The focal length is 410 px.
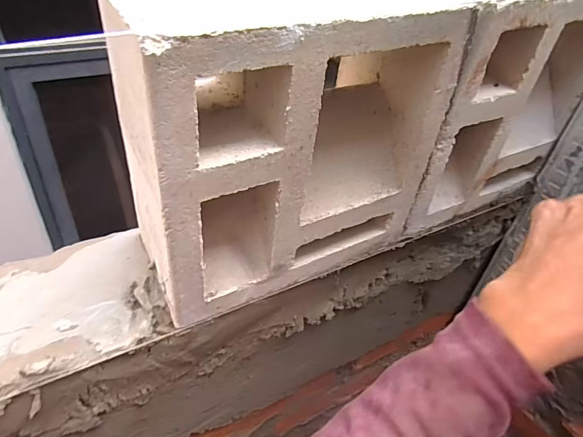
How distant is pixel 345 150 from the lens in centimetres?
29.2

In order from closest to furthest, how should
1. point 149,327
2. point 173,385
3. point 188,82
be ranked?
point 188,82
point 149,327
point 173,385

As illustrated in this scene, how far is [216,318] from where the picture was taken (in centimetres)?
29.9

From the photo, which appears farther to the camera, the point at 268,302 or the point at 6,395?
the point at 268,302

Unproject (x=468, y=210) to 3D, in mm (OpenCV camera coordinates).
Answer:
(168, -10, 400)

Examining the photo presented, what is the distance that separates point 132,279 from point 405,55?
0.830 feet

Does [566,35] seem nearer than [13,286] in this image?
No

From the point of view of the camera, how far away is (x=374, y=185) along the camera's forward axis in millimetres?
309

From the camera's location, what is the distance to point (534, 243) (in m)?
0.257

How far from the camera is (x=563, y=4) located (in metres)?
0.270

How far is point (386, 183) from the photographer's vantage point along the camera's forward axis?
0.315 meters

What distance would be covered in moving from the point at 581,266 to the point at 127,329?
0.900 feet

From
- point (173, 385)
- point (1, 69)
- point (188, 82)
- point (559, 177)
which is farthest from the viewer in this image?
point (1, 69)

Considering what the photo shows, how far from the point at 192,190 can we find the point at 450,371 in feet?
0.579

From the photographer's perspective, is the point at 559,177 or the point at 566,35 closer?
the point at 566,35

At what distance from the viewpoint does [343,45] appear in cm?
20.0

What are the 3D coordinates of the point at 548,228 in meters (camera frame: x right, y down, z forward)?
(0.156, 0.004, 0.259)

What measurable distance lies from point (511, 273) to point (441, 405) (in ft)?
0.283

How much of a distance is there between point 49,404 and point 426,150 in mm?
304

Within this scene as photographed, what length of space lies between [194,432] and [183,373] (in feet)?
0.378

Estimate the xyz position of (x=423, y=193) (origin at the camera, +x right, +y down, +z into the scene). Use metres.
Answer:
(0.106, -0.022, 0.337)

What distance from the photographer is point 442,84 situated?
26.0 centimetres

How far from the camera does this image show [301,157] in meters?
0.235
